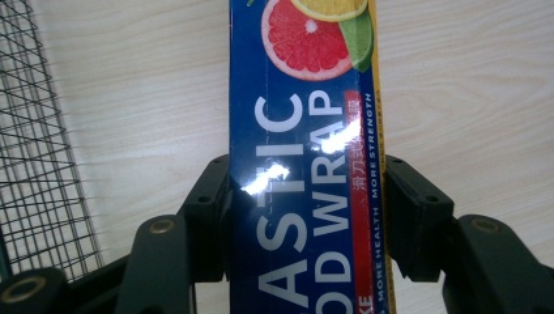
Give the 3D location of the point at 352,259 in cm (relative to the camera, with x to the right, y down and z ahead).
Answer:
(1.8, 2.4, 6.7)

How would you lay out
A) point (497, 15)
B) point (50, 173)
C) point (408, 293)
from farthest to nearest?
point (497, 15)
point (408, 293)
point (50, 173)

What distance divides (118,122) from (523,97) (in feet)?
1.10

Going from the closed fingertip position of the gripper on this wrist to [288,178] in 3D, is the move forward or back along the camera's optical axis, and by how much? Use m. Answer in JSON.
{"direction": "back", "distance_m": 0.043}

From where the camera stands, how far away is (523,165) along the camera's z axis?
0.24 metres

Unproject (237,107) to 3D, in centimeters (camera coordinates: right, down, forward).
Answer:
(-1.0, -1.3, 7.4)

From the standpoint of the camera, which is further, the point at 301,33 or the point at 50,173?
the point at 50,173

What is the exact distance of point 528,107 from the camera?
0.25 m

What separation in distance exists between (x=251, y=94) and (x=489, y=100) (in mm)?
256

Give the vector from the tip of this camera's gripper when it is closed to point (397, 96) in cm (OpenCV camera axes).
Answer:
(9.0, -5.8, 12.1)

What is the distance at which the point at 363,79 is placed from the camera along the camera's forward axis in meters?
0.08

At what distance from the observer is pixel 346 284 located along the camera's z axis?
66 millimetres

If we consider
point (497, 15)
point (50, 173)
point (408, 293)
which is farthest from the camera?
point (497, 15)

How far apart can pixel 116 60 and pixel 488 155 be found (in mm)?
310

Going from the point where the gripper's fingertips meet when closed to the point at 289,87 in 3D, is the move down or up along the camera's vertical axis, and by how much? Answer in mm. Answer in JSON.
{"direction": "up", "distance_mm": 26}

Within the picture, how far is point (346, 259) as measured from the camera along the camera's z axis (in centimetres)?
6.7

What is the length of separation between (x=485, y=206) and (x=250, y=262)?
248 millimetres

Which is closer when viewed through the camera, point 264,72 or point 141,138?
point 264,72

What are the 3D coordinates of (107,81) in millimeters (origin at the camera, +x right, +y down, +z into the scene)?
(-127, -57, 211)

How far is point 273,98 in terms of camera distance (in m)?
0.07

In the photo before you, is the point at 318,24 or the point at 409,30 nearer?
the point at 318,24

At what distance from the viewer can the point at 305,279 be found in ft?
0.22

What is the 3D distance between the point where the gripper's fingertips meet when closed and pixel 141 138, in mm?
150

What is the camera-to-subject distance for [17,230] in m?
0.20

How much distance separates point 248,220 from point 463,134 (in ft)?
0.78

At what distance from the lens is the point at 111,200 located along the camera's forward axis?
0.21 metres
